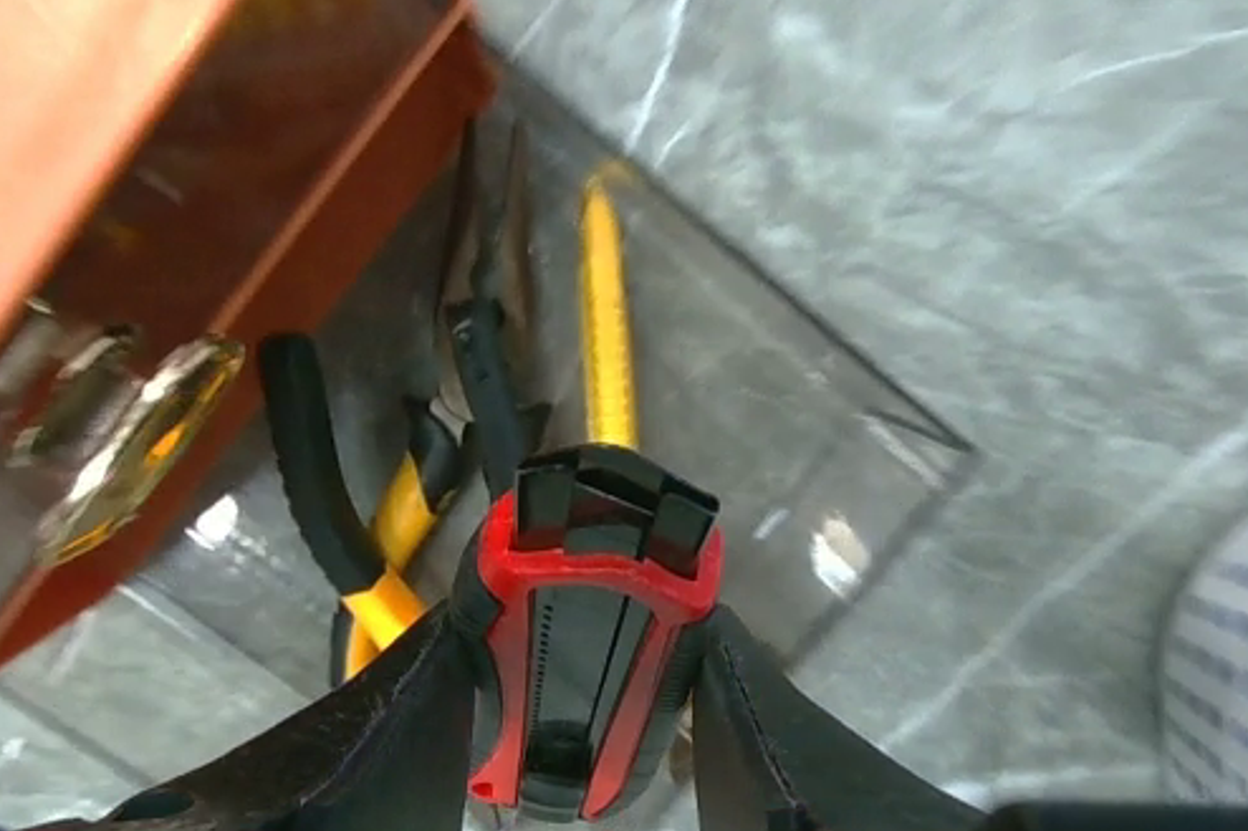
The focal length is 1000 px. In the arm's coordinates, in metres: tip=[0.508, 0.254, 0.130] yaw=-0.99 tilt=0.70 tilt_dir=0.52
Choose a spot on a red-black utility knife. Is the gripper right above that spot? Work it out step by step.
Red-black utility knife: at (579, 683)
Spot straight below the gripper: (582, 623)
Error right in the image ~ 0.000 m
Error up in the image ~ -0.006 m
Image right, in the arm's axes = (cos(yaw), sin(yaw)) = (cos(-0.99), sin(-0.99)) = (0.549, -0.836)
Image up, in the arm's axes = (-sin(yaw), cos(yaw)) = (0.836, 0.549)
Move = error right * image right + error up * image up = 0.000 * (0.549, -0.836) + (-0.006) * (0.836, 0.549) = (-0.005, -0.003) m
Target = tip + move = (0.508, 0.254) + (-0.005, -0.003) = (0.503, 0.251) m
Length of the move = sqrt((-0.005)**2 + (-0.003)**2) = 0.006 m
Lined up (within 0.02 m)? 0.006 < 0.02, so yes
